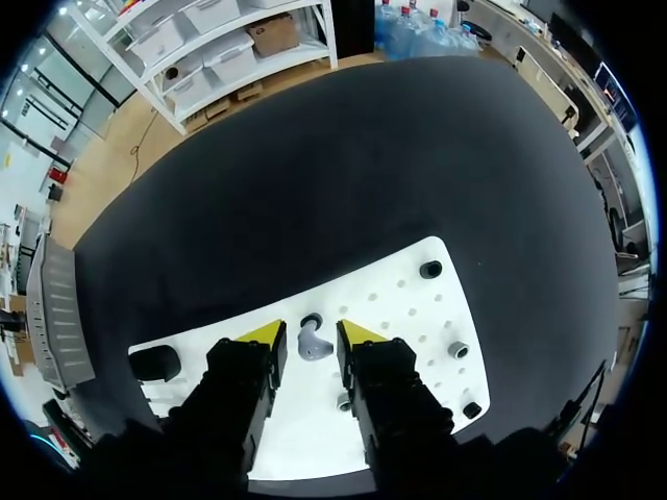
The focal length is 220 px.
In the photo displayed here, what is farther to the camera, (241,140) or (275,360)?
(241,140)

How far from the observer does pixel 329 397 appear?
0.12 metres

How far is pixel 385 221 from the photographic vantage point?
0.14 metres

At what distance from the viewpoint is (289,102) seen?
0.18 m

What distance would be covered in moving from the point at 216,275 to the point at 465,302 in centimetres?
17.8

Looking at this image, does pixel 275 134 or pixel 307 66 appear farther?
pixel 307 66

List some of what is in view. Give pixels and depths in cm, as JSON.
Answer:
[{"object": "white board", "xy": [401, 311], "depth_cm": 12.5}]

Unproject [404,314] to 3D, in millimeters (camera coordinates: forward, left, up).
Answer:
(124, -52, -44)

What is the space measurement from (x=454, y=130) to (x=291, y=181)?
154 mm

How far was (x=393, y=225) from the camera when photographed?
0.14m

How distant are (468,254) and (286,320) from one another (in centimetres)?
13.3

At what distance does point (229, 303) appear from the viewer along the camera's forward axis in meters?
0.14

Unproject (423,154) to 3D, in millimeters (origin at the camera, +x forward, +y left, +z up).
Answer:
(151, -82, 70)

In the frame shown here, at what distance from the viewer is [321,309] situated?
131 mm

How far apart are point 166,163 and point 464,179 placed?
0.29 metres

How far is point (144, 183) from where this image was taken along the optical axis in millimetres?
185

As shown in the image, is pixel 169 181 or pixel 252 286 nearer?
pixel 252 286

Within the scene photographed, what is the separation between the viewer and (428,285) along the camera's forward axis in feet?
0.41
